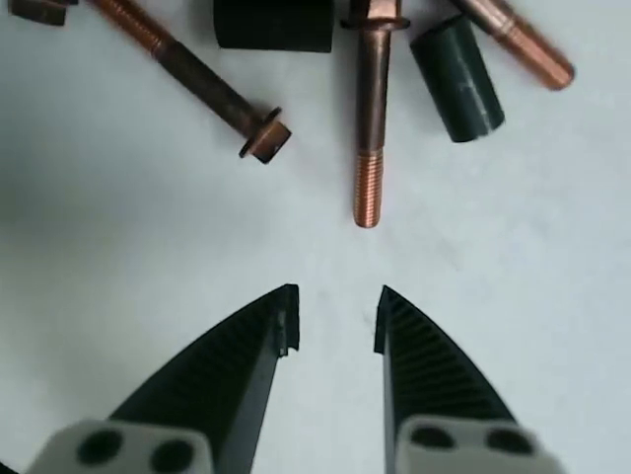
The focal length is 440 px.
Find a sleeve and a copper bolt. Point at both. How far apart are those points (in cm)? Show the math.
Sleeve: pixel (456, 80), depth ≈ 13.6 cm
Copper bolt: pixel (371, 118), depth ≈ 14.2 cm
Gap across the image ≈ 2.7 cm
Depth gap = 14.2 - 13.6 = 0.6 cm
Distance = sqrt(gap across the image^2 + depth gap^2) = sqrt(2.7^2 + 0.6^2) = 2.8 cm
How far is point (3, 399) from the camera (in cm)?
21.2
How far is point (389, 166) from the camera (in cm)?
15.9
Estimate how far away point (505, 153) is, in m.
0.156
